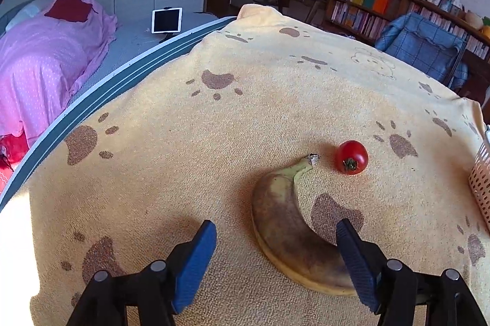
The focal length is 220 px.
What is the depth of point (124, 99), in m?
0.17
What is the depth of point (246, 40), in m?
0.33
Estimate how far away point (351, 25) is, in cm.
155.6
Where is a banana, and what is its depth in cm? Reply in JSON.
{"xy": [298, 252], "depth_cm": 10.6}
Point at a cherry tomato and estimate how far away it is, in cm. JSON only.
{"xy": [350, 157], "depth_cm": 16.3}
